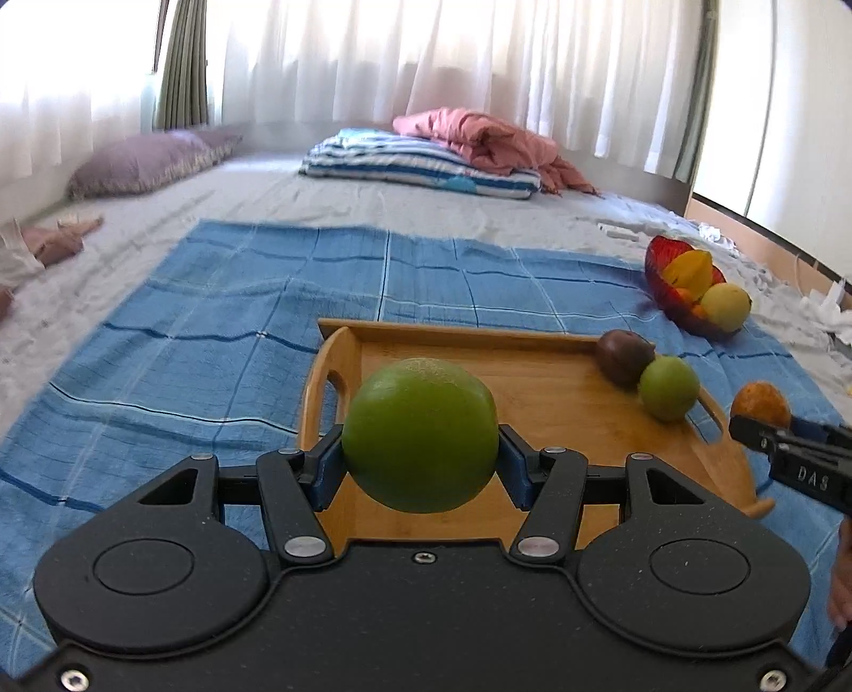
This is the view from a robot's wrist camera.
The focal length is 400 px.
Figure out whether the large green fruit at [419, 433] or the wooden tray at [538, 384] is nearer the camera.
the large green fruit
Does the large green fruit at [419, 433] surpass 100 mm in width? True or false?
false
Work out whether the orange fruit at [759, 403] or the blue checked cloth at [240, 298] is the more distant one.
the blue checked cloth
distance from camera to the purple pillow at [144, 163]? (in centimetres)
about 87 cm
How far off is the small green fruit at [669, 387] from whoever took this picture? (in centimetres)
about 31 cm
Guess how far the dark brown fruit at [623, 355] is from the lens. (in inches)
about 14 in
